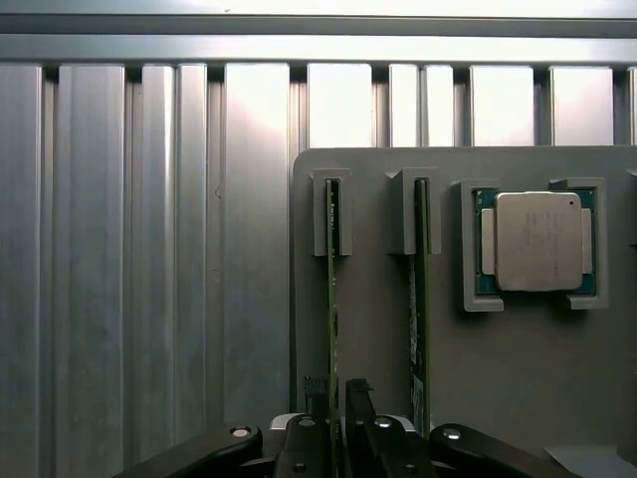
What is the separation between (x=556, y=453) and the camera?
178 millimetres

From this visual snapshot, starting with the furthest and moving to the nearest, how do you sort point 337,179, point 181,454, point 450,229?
point 450,229 → point 337,179 → point 181,454

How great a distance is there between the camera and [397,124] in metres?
0.189

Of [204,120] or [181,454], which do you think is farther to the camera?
[204,120]

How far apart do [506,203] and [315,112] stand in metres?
0.097

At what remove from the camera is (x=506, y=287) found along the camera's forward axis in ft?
0.548

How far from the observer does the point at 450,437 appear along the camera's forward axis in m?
0.100

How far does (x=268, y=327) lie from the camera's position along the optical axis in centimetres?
18.6

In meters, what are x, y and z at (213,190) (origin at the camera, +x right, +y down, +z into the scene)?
(-0.050, -0.025, 0.189)

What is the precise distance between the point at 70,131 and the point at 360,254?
0.151 meters

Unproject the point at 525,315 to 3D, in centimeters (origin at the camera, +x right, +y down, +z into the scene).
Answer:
(9.6, 3.3, 18.0)

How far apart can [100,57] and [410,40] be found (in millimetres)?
151

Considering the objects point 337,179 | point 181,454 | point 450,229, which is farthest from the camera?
point 450,229

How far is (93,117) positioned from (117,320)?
9.8 cm

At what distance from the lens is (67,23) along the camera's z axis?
0.187 m

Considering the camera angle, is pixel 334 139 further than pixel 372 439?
Yes

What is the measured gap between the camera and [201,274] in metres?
0.187

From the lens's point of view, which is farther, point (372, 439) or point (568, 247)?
point (568, 247)

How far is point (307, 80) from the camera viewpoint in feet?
0.629

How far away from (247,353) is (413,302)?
81mm

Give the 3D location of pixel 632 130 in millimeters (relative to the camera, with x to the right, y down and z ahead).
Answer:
(155, -56, 191)

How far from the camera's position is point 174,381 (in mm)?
186

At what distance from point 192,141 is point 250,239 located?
55mm
